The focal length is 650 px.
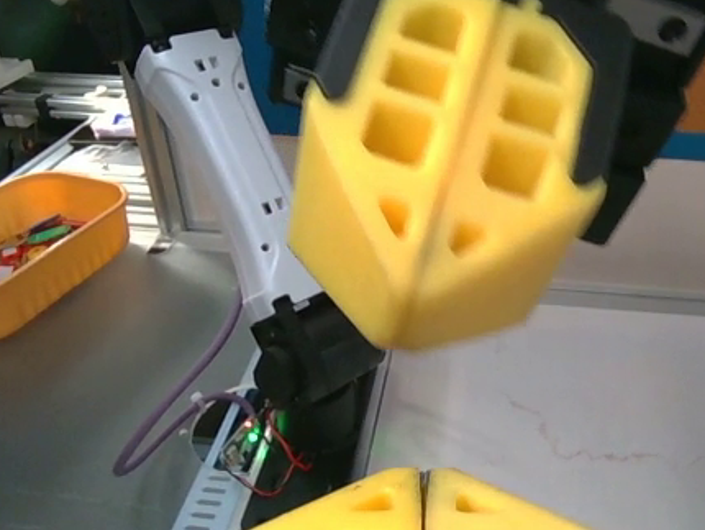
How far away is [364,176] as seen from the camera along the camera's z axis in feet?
0.316

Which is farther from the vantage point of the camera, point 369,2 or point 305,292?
point 305,292

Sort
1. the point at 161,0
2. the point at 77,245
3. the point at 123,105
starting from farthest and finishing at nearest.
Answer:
the point at 123,105
the point at 77,245
the point at 161,0

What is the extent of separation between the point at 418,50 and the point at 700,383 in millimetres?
567

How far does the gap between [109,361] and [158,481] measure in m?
0.157

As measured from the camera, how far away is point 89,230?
2.304 feet

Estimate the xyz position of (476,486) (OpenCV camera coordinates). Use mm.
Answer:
(16, 29, 83)

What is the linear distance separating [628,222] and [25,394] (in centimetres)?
63.6

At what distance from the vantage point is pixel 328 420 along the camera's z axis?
48.3cm

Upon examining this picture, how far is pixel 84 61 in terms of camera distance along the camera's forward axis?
1279 millimetres

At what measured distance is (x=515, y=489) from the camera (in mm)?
480

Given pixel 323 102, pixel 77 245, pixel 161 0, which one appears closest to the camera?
pixel 323 102

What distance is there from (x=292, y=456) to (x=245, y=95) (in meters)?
0.268

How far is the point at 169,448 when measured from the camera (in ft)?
1.749

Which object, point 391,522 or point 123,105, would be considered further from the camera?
point 123,105

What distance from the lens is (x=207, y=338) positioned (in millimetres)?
644

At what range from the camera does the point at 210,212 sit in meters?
0.801

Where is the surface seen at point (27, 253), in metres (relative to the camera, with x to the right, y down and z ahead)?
(-0.363, -0.013, 0.760)

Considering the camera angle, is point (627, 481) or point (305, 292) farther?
point (627, 481)

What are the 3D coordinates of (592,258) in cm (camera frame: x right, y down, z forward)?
(28.8, -0.8, 74.9)

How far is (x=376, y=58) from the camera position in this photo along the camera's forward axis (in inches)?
4.13

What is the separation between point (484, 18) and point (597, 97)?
0.078 ft

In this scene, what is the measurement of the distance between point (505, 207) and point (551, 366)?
529 mm
